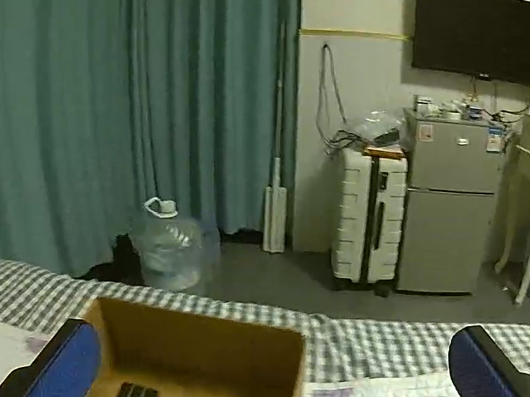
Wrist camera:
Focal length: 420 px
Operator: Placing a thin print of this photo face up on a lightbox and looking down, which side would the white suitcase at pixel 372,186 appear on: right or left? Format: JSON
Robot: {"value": "right"}
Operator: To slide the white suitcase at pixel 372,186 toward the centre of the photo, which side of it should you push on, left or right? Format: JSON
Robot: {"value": "right"}
